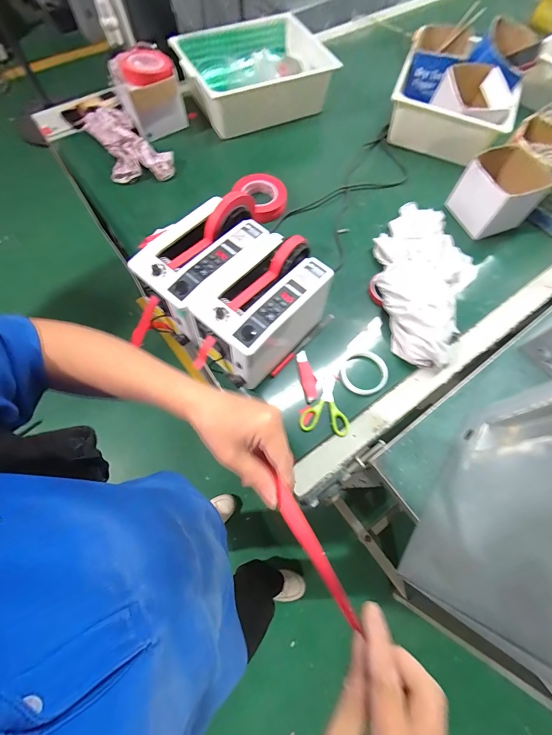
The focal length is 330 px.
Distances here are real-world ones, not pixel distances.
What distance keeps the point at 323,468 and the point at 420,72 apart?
1036mm

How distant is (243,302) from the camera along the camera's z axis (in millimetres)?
534

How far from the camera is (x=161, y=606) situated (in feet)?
0.838

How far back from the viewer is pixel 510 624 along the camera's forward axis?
0.937 feet

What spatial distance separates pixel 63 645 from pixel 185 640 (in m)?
0.121

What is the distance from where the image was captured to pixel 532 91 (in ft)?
2.980

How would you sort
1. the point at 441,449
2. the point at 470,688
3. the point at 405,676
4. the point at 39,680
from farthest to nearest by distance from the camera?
the point at 470,688
the point at 441,449
the point at 405,676
the point at 39,680

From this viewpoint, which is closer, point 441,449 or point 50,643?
point 50,643

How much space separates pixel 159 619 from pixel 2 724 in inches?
4.23

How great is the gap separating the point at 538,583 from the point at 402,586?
89.9cm

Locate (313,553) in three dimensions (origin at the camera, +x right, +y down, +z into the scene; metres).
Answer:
(0.030, 0.151, 0.268)

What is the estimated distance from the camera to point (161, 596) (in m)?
0.263

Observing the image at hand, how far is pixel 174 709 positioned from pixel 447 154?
115.2 cm

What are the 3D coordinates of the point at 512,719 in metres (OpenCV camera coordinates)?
(0.693, 1.030, 0.970)

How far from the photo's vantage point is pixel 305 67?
0.831m

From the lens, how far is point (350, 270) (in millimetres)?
720

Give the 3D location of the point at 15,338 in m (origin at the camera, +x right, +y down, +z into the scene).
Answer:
(-0.221, -0.024, 0.281)

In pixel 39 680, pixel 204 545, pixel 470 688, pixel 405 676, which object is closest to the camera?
pixel 39 680

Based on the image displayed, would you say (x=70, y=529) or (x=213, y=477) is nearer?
(x=70, y=529)

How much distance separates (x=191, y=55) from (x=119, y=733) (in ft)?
4.109

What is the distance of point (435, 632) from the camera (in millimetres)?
1114

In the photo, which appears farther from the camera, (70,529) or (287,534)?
(287,534)

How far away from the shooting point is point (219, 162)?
0.882 meters
